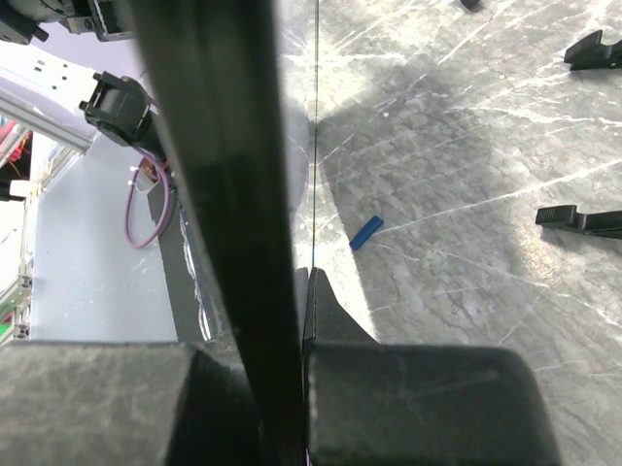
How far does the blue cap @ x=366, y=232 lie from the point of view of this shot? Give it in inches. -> 15.4
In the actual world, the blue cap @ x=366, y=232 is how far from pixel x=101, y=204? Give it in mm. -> 588
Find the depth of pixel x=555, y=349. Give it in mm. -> 275
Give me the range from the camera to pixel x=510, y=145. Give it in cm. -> 34.2
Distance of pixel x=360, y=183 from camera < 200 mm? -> no
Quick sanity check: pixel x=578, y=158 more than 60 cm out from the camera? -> no
